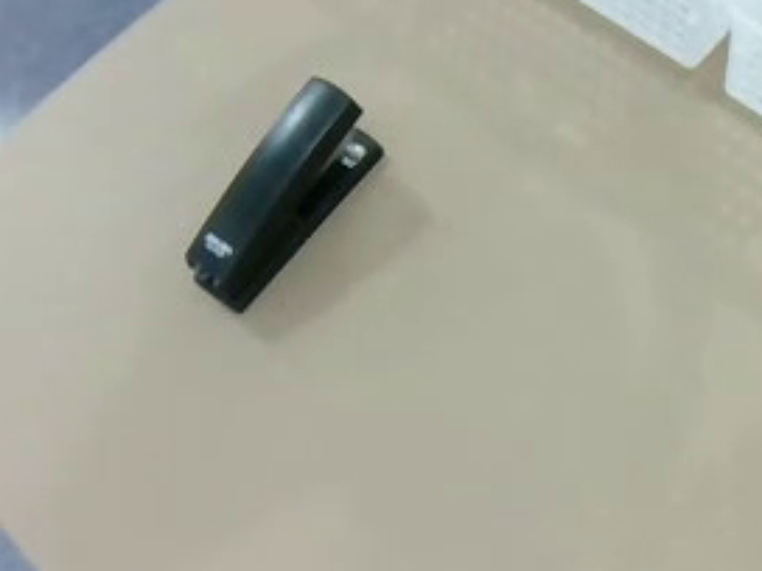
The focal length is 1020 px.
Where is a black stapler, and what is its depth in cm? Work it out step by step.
Location: (312, 158)
Edges: (199, 280), (357, 106)
Apparent size = √((357 - 199)² + (280 - 106)²) = 235 px
True size ≈ 11.6 cm
Distance = focal length × true size / apparent size = 1020 × 11.6 / 235 = 50.3 cm
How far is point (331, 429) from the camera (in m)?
0.483
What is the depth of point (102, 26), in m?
1.758
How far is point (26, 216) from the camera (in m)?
0.533
